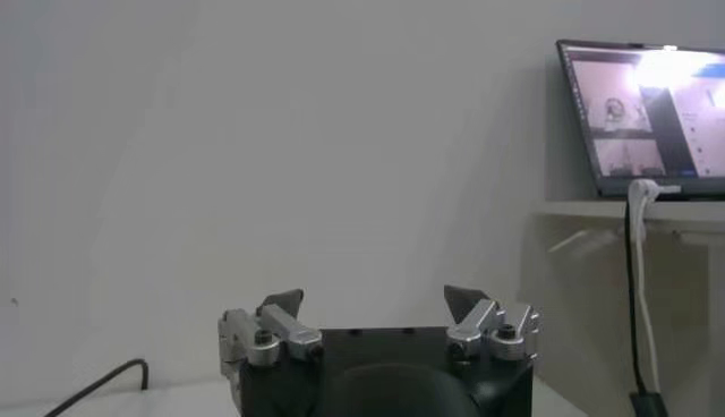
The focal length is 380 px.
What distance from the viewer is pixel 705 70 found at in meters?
0.625

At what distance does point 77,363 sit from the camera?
0.470m

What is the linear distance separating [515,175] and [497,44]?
0.667ft

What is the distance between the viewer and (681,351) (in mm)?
634

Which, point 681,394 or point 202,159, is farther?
point 681,394

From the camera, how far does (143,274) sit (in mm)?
479

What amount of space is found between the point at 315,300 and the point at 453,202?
9.77 inches

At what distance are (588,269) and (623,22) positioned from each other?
423 mm

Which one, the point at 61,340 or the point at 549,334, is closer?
the point at 61,340

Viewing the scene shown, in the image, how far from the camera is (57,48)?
1.454 ft

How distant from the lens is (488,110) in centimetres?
57.5

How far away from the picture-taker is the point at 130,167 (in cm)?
46.8

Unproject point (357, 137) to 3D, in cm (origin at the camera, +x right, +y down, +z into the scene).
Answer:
(-1.3, -10.6, 53.0)

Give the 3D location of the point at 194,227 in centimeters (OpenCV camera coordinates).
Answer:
(-22.5, 1.9, 48.8)

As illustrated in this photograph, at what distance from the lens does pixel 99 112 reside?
1.499 ft

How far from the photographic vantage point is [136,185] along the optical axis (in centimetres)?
47.1

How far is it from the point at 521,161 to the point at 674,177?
216mm

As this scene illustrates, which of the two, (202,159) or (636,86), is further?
(636,86)

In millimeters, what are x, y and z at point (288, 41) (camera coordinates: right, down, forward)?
(-106, -231, 505)

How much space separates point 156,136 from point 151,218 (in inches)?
4.08

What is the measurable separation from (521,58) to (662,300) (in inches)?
18.42
